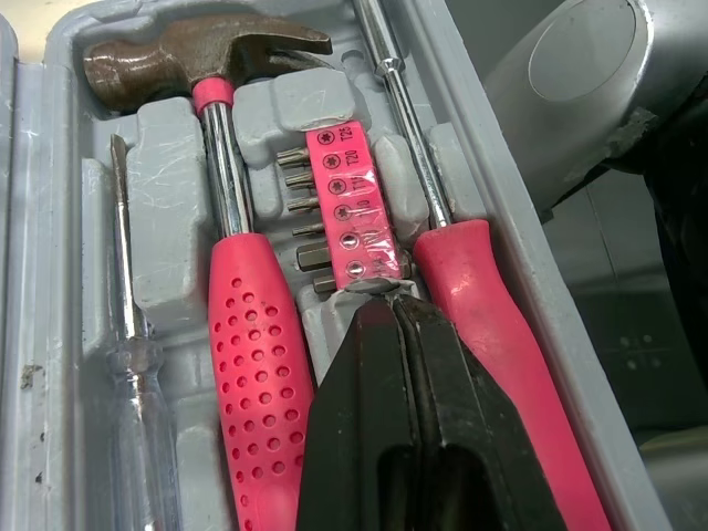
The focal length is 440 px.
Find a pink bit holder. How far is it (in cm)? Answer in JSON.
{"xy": [343, 205], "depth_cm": 10.3}
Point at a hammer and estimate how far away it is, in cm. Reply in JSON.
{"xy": [210, 66], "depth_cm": 11.7}
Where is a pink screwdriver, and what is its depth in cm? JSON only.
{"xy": [498, 321], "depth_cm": 9.1}
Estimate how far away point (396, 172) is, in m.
0.10
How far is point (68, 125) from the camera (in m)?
0.11
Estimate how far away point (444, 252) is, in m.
0.10
